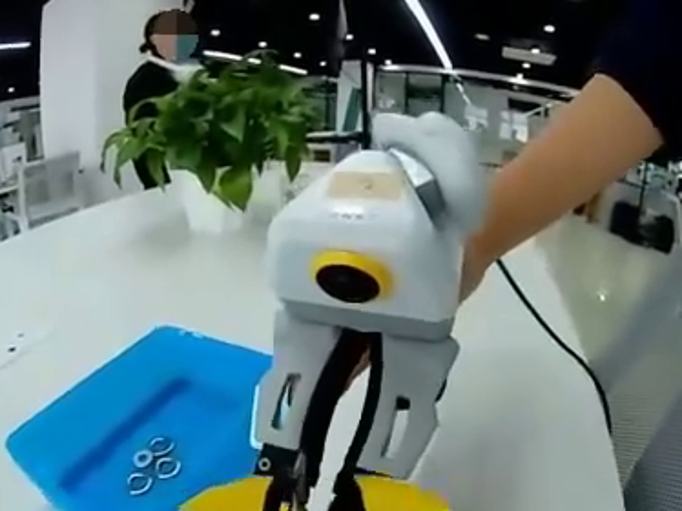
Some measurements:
Query: I need the depth offset of point (495, 83) relative to point (392, 380), please.
Result: 4.91 meters
Query: How far away does point (33, 75) sit from the point where this was shot?
Result: 3.65 meters
Query: Could you estimate how far point (46, 440) is from the camera?
Result: 0.17 meters
Query: For my depth test, please say which of point (88, 143) and point (183, 256) is the farther object.
Result: point (88, 143)
